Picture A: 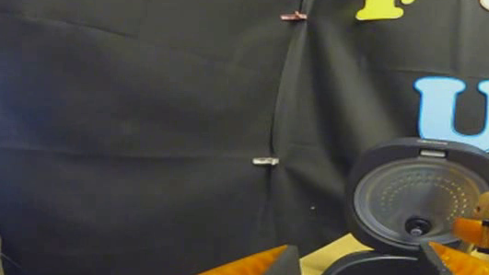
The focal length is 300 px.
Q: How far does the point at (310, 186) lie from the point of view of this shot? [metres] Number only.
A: 1.070
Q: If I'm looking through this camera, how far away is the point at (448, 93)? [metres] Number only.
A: 0.711
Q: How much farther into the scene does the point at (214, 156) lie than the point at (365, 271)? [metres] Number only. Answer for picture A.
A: 0.631
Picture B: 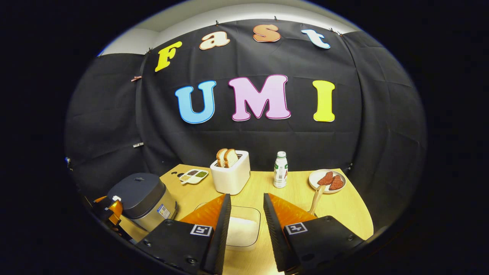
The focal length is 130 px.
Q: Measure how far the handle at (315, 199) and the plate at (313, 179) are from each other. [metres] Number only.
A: 0.312
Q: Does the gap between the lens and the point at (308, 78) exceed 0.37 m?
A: yes
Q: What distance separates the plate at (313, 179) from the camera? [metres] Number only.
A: 0.515
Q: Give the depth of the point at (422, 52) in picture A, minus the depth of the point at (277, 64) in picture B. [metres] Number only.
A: 0.140
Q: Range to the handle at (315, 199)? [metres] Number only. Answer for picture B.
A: 0.250
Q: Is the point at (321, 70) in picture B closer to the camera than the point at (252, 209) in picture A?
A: yes
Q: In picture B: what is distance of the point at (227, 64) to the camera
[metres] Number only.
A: 0.647
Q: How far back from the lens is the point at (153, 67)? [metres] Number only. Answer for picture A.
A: 0.841
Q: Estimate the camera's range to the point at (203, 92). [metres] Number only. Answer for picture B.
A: 0.711
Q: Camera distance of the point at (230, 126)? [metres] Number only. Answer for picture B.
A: 0.755
